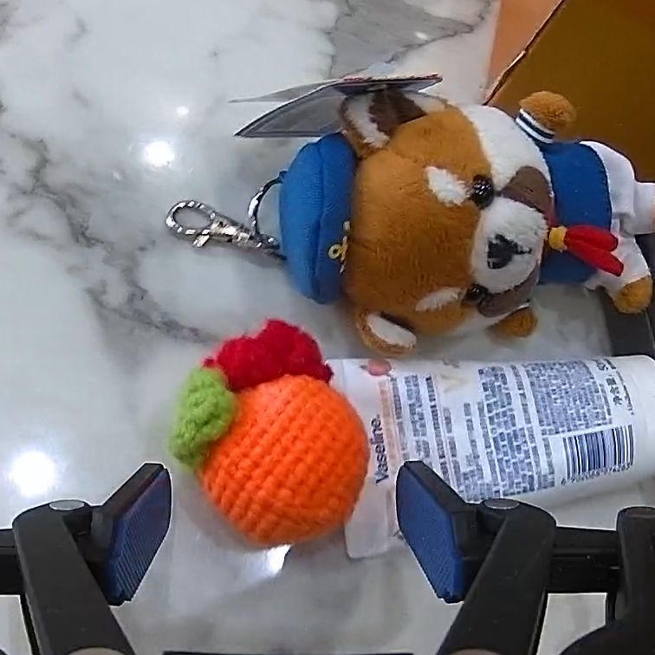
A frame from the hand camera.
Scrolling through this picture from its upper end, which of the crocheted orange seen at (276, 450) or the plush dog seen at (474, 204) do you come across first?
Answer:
The plush dog.
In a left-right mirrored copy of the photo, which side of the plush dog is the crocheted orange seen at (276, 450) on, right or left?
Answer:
Right.
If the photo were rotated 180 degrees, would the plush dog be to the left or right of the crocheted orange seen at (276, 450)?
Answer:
Left.
